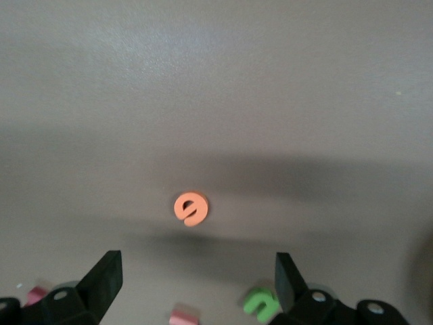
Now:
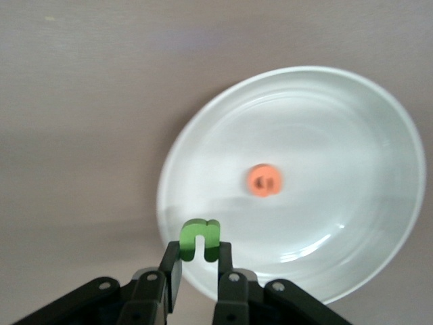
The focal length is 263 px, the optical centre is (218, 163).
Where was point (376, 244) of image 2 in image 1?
out of view
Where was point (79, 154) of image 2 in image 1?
[369, 208]
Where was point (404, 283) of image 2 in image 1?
out of view
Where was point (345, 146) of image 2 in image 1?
out of view
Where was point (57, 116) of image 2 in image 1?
[364, 171]
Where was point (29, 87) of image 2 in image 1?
[352, 142]
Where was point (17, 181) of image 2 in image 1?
[303, 222]
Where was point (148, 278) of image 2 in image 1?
on the gripper
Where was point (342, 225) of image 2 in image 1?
out of view
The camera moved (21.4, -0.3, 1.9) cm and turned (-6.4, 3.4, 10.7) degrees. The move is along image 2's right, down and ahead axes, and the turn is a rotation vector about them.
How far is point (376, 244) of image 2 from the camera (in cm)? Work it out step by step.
Same point in image 1: out of view, so can't triangulate
Depth by eye ≈ 22.2 cm
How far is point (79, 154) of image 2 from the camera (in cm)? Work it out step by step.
Same point in image 1: (369, 208)
Lens distortion: small
Corrected for the turn = (369, 208) rotated by (6.4, -3.4, -10.7) degrees = (351, 151)
Disparity in x = 351 - 79 = 272 px
Pixels from centre = 351 - 218 = 133 px
Depth = (focal length × move right - pixels from centre × move ahead) / disparity = (263 × 21.4 - 133 × 1.9) / 272 = (5628.2 - 252.7) / 272 = 5375.5 / 272 = 19.8 cm
